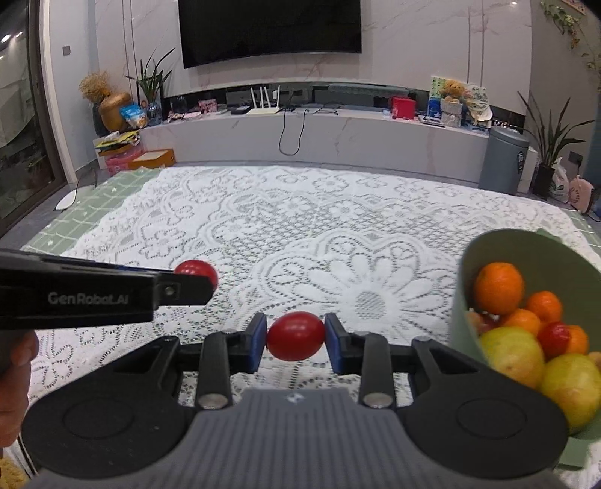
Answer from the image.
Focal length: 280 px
<question>What's the camera's distance to the green bowl @ column 488, row 248?
[a] 4.6 in [b] 7.8 in</question>
<answer>b</answer>
<question>What's the camera's distance to pixel column 128, row 61?
[a] 109.7 in [b] 64.5 in</question>
<answer>b</answer>
<question>What's the camera's distance to the oval tomato @ column 296, row 336?
[a] 10.5 in [b] 5.2 in</question>
<answer>b</answer>
<question>What's the camera's distance to pixel column 494, row 245?
[a] 15.2 in [b] 7.9 in</question>
<answer>b</answer>
<question>What's the camera's distance to pixel column 119, row 58?
[a] 64.0 in [b] 138.9 in</question>
<answer>a</answer>
